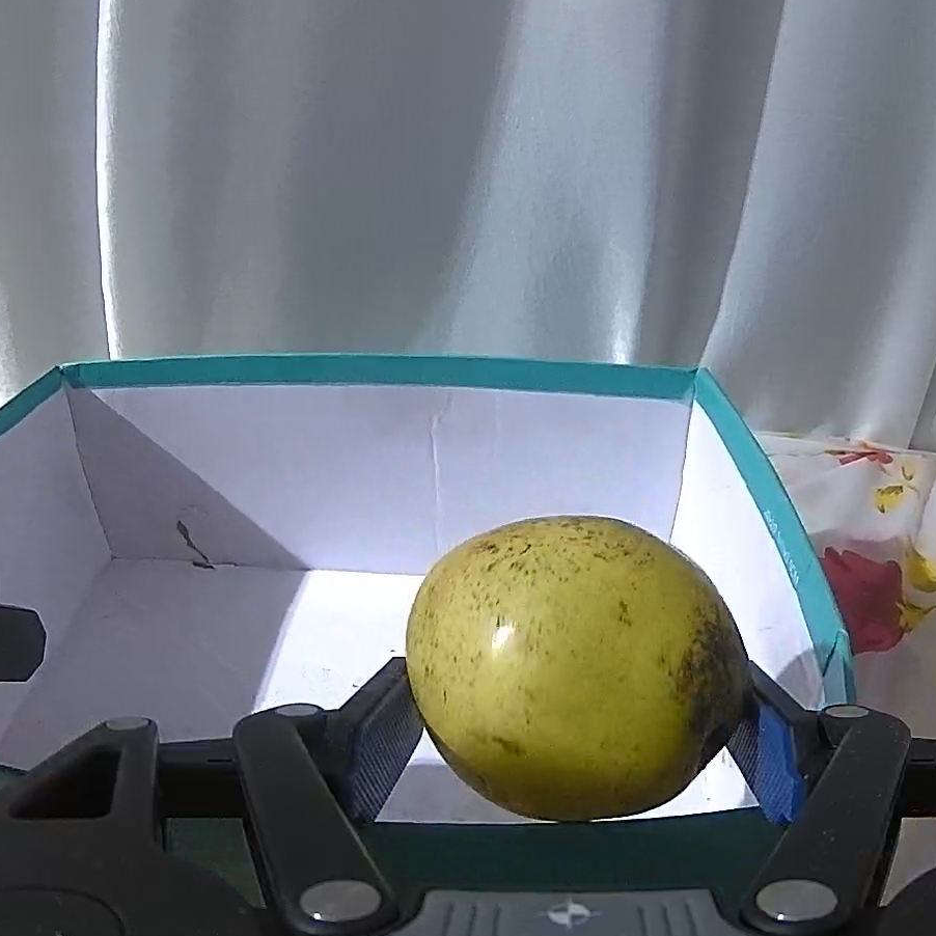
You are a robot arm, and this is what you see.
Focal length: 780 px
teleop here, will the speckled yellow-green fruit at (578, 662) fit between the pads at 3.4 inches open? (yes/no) Yes
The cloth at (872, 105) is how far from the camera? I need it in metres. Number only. 0.342
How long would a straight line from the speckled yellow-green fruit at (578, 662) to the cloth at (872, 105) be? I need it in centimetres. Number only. 35.7
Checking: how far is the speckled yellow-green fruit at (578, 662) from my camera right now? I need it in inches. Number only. 4.2
